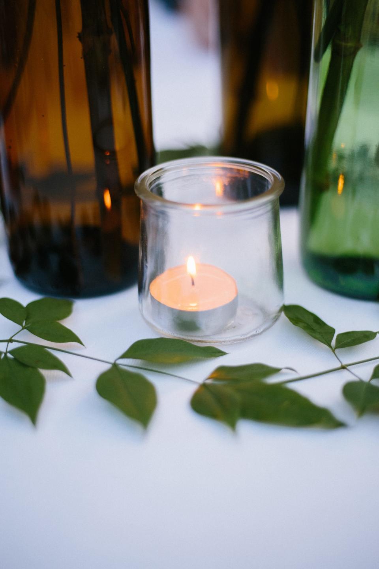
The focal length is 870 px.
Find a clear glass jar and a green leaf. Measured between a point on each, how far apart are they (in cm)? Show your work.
Clear glass jar: pixel (210, 249), depth ≈ 39.4 cm
Green leaf: pixel (281, 407), depth ≈ 33.7 cm
Difference across the image ≈ 6.9 cm
Depth difference = 39.4 - 33.7 = 5.7 cm
Total distance = sqrt(difference across the image^2 + depth difference^2) = sqrt(6.9^2 + 5.7^2) = 8.9 cm
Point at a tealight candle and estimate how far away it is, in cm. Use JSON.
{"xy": [195, 297], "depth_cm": 39.3}
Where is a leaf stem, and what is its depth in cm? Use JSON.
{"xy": [161, 372], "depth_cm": 36.1}
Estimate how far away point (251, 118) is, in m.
0.492
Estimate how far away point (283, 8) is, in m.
0.462
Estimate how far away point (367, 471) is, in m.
0.325
